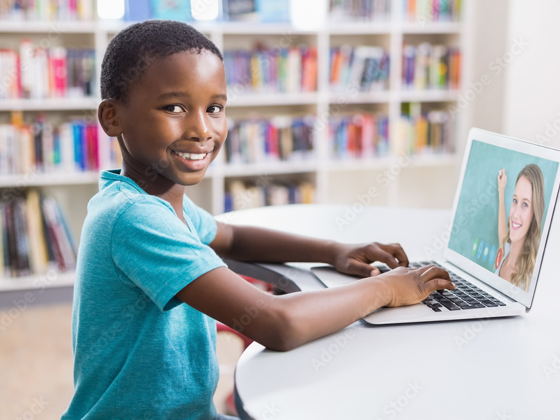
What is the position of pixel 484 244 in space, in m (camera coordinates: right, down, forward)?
(0.35, 0.06, 1.13)

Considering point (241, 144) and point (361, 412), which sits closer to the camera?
point (361, 412)

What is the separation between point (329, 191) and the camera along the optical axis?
3.76 meters

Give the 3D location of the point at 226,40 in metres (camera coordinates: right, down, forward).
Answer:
(-0.28, -0.90, 3.47)

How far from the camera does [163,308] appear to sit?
849 millimetres

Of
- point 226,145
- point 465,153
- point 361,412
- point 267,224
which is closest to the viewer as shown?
point 361,412

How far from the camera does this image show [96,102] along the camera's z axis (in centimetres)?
306

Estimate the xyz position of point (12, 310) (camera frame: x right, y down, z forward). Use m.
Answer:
(-1.24, 0.47, 3.08)

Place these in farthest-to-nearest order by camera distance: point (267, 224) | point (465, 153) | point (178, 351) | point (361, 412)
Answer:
point (267, 224), point (465, 153), point (178, 351), point (361, 412)

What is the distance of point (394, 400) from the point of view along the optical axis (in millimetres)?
744

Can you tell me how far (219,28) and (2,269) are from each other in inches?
59.6

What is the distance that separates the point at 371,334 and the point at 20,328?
7.80 ft

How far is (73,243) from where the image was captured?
3141 mm

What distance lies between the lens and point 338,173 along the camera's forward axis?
3.76 m

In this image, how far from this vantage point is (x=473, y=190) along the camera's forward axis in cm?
119

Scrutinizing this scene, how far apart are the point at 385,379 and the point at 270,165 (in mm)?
2596

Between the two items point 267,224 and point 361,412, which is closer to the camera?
point 361,412

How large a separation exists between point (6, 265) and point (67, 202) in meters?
0.50

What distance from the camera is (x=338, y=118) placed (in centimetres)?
348

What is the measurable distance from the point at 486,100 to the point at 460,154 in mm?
324

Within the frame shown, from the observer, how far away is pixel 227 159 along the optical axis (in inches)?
130

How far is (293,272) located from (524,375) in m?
0.54

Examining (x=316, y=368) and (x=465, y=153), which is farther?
(x=465, y=153)
